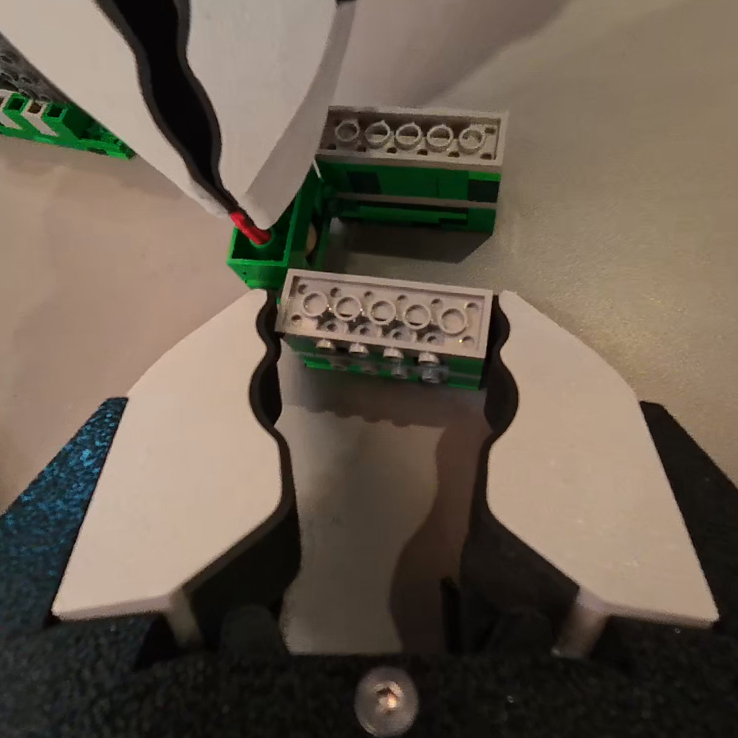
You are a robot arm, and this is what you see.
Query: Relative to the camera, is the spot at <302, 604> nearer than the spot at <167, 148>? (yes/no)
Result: no
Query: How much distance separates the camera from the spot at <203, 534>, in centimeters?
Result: 7.1 centimetres
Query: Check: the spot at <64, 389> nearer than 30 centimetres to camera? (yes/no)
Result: yes
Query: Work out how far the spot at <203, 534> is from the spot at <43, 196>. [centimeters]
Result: 17.0 centimetres
